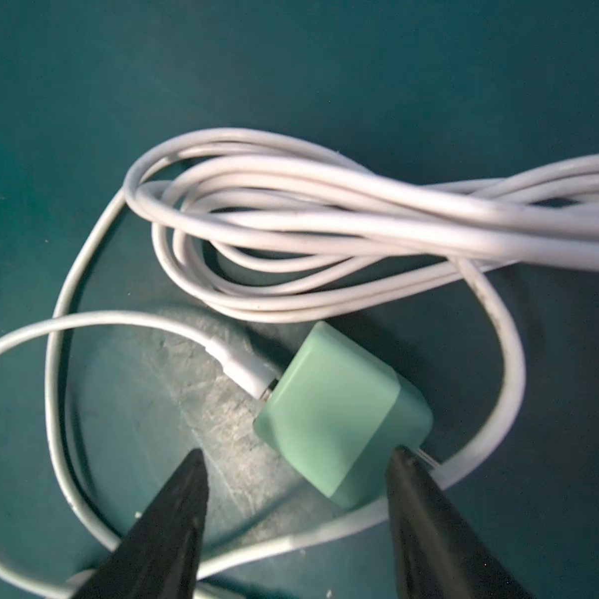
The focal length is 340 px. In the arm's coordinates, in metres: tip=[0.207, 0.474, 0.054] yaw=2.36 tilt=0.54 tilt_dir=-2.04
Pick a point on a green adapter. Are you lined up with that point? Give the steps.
Green adapter: pixel (335, 414)
Where the gripper would land: (314, 456)
Error right in the image ≈ 0.006 m
Error up in the image ≈ 0.012 m
Image right, in the arm's axes = (cos(yaw), sin(yaw)) = (cos(2.36), sin(2.36)) = (-0.710, 0.704)
Image up, in the arm's axes = (-sin(yaw), cos(yaw)) = (-0.704, -0.710)
Move = error right * image right + error up * image up = 0.006 * (-0.710, 0.704) + 0.012 * (-0.704, -0.710) = (-0.013, -0.004) m
New position = tip + move = (0.207, 0.474) + (-0.013, -0.004) = (0.194, 0.470) m
Distance to move = sqrt((-0.013)^2 + (-0.004)^2) = 0.014 m
Lined up (within 0.02 m)? 0.014 < 0.02, so yes
